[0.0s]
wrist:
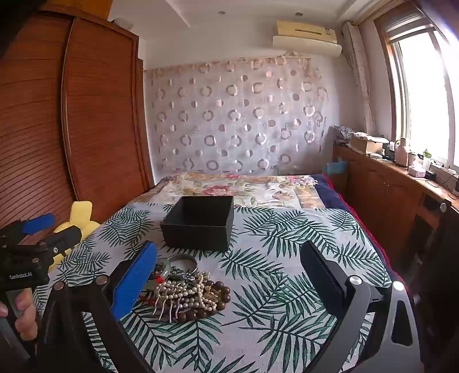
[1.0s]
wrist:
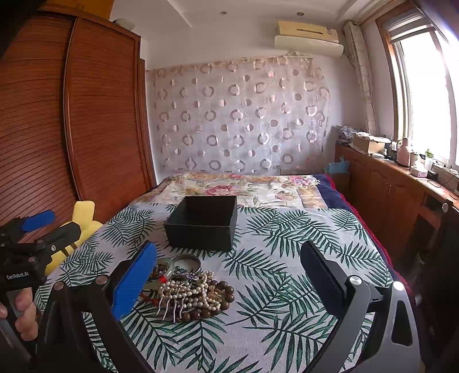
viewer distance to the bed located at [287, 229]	36.7 cm
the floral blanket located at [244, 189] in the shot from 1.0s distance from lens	133.3 cm
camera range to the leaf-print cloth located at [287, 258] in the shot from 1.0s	28.8 cm
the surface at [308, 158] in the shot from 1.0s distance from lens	206.2 cm
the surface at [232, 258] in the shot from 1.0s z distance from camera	30.3 cm
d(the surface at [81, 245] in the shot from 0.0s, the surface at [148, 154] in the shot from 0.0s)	219.0 cm
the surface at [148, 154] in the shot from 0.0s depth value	226.2 cm
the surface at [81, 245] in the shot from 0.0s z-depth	32.3 cm
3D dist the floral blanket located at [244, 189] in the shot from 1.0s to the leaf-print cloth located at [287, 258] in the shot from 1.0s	105.5 cm
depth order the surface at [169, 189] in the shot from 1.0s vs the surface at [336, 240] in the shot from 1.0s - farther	the surface at [169, 189] in the shot from 1.0s
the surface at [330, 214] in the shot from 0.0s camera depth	40.1 cm
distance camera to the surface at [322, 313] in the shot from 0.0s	17.4 cm
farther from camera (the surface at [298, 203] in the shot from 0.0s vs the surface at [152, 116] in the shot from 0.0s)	the surface at [152, 116] in the shot from 0.0s
